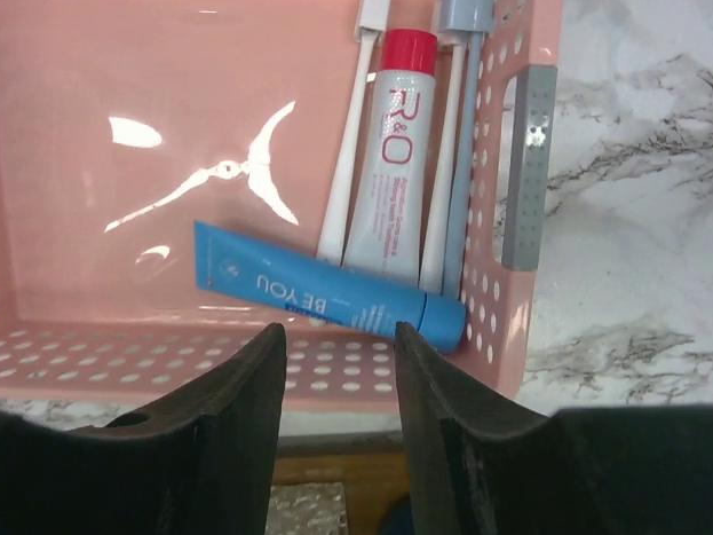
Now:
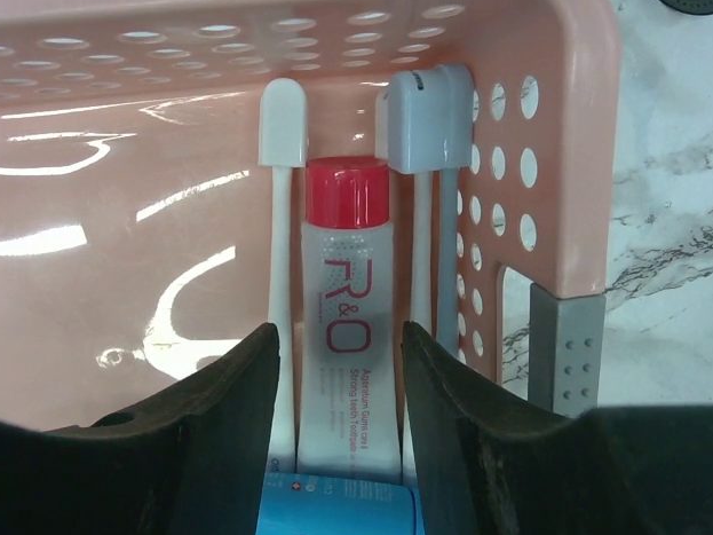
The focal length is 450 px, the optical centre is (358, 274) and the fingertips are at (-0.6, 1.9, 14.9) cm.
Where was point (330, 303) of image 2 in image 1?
[389, 121]
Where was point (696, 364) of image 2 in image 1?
[650, 245]
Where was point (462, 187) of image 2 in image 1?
[484, 55]
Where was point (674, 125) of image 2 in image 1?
[636, 52]
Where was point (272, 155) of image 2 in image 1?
[367, 19]
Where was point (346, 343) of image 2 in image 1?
[394, 155]
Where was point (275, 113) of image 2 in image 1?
out of view
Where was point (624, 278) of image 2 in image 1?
[596, 164]
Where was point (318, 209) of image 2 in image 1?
[390, 57]
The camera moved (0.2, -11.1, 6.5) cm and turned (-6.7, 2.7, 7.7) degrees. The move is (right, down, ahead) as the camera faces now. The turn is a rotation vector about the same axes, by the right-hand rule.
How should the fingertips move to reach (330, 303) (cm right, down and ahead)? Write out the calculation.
Match in image 1: (389, 121)
Lens distortion: small
Without the rotation = (389, 121) rotated by (6.7, -2.7, -7.7) degrees = (343, 58)
Shift in y = 58 − 303 = -245 px
Pixels from centre = 58 − 274 = -216 px
Depth = (focal length × move down − pixels from centre × move ahead) ÷ shift = (450 × (-11.1) − (-216) × 6.5) ÷ (-245) = (-4995 − (-1404)) ÷ (-245) = -3591 ÷ (-245) = 14.7 cm
Right of the camera = (x − centre x) × depth ÷ focal length = (330 − 358) × 14.7 ÷ 450 = -0.9 cm
Down from the camera = (y − centre y) × depth ÷ focal length = (303 − 274) × 14.7 ÷ 450 = 0.9 cm
From the fingertips = (right, down, depth) − fingertips = (-0.9, 0.9, 14.7) − (-0.6, 1.9, 14.9) = (-0.3, -1.0, -0.2) cm
Between the fingers? maybe
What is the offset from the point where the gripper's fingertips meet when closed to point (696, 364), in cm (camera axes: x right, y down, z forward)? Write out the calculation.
Match in image 1: (650, 245)
Lens distortion: small
Without the rotation = (650, 245) rotated by (6.7, -2.7, -7.7) degrees = (616, 156)
Shift in y = 156 − 364 = -208 px
Pixels from centre = 156 − 274 = -118 px
Depth = (focal length × move down − pixels from centre × move ahead) ÷ shift = (450 × (-11.1) − (-118) × 6.5) ÷ (-208) = (-4995 − (-767)) ÷ (-208) = -4228 ÷ (-208) = 20.3 cm
Right of the camera ≈ 15.5 cm
Down from the camera ≈ 4.1 cm
From the fingertips = (right, down, depth) − fingertips = (15.5, 4.1, 20.3) − (-0.6, 1.9, 14.9) = (16.1, 2.2, 5.4) cm
Between the fingers? no
